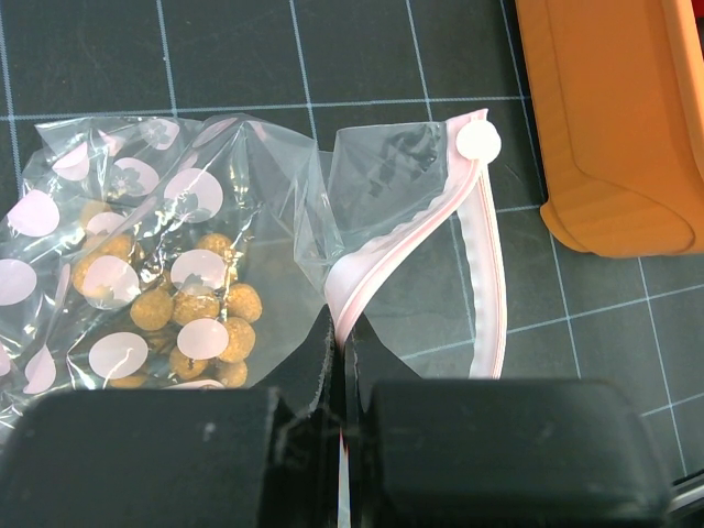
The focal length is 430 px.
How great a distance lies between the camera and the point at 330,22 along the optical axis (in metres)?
0.366

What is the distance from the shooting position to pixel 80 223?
0.994 feet

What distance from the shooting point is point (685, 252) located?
12.40 inches

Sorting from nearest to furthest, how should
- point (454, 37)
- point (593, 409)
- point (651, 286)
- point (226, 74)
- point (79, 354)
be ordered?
point (593, 409) → point (79, 354) → point (226, 74) → point (454, 37) → point (651, 286)

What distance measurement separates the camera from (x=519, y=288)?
392 millimetres

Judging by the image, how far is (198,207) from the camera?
1.054 ft

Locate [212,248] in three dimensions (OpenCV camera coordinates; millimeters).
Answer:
(-104, -14, 319)

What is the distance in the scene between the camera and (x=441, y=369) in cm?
36.0

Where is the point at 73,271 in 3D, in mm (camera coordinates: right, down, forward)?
(-194, 3, 297)

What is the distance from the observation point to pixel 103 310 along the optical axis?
0.295 metres

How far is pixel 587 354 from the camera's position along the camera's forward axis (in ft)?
1.334

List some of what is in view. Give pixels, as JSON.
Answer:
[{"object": "clear dotted plastic bag", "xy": [166, 210]}]

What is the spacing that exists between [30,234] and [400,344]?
0.280m

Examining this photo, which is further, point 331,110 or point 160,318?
point 331,110

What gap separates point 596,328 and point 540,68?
9.73 inches

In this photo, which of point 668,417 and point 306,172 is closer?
point 306,172

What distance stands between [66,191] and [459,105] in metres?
0.327

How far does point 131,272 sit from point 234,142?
0.124 m
